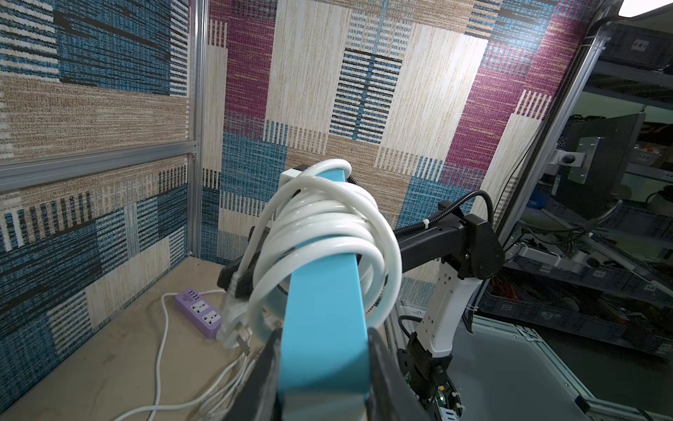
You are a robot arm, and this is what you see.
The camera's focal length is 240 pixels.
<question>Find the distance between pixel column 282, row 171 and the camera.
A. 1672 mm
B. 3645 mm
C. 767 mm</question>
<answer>C. 767 mm</answer>
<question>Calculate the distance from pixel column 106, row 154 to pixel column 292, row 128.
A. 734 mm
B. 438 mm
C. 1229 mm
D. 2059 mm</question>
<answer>B. 438 mm</answer>
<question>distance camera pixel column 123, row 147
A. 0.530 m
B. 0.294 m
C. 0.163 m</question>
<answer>A. 0.530 m</answer>
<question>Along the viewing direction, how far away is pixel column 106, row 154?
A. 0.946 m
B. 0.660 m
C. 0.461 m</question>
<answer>C. 0.461 m</answer>
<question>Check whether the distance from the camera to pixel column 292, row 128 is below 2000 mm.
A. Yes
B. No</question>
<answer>A. Yes</answer>
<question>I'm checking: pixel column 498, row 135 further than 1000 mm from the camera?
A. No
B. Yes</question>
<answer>A. No</answer>
